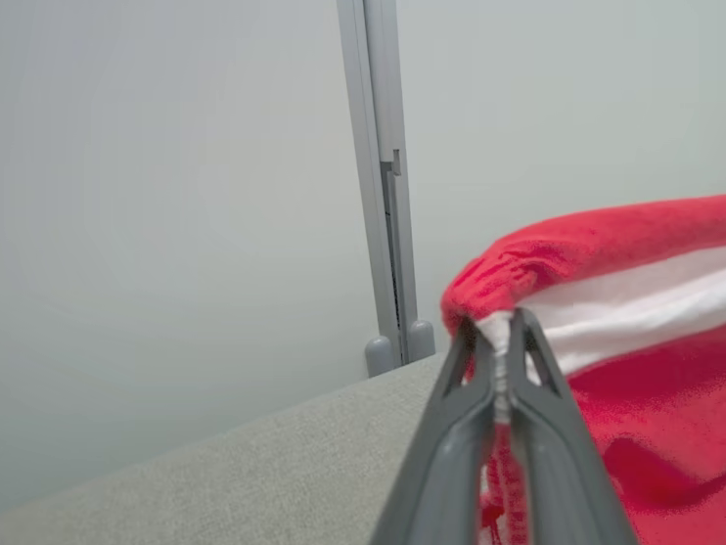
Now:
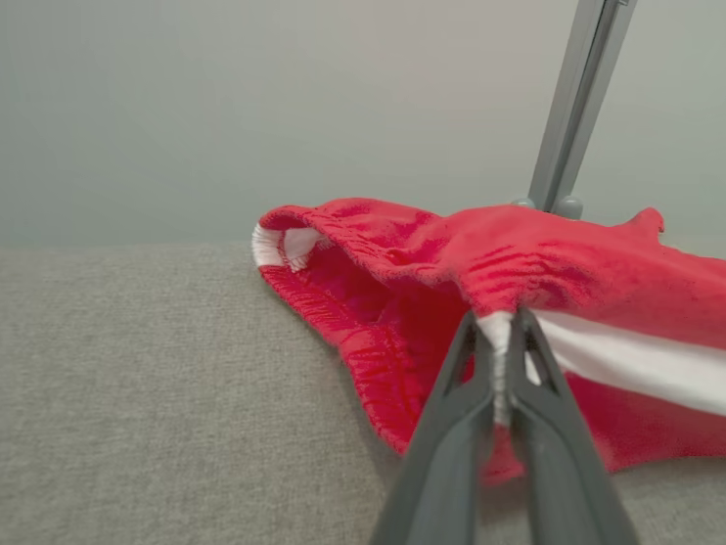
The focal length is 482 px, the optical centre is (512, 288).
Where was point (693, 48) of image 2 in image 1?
[467, 183]
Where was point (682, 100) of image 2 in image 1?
[477, 220]
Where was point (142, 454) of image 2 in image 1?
out of view
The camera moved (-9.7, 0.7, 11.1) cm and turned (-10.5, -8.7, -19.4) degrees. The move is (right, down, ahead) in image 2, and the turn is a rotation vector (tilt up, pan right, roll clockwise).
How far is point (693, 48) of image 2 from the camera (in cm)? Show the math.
In image 1: (467, 183)
Lens distortion: small
Without the rotation = (467, 183) rotated by (10.5, 8.7, 19.4) degrees = (594, 89)
Shift in x = 594 - 693 = -99 px
Pixels from centre = 594 - 512 = 82 px
Depth = (focal length × move right - pixels from centre × move ahead) / shift = (482 × (-9.7) - 82 × 11.1) / (-99) = (-4675.4 - 910.2) / (-99) = -5585.6 / (-99) = 56.4 cm
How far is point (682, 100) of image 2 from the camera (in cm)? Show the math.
In image 1: (477, 220)
Lens distortion: small
Without the rotation = (477, 220) rotated by (10.5, 8.7, 19.4) degrees = (590, 132)
Shift in x = 590 - 682 = -92 px
Pixels from centre = 590 - 512 = 78 px
Depth = (focal length × move right - pixels from centre × move ahead) / shift = (482 × (-9.7) - 78 × 11.1) / (-92) = (-4675.4 - 865.8) / (-92) = -5541.2 / (-92) = 60.2 cm
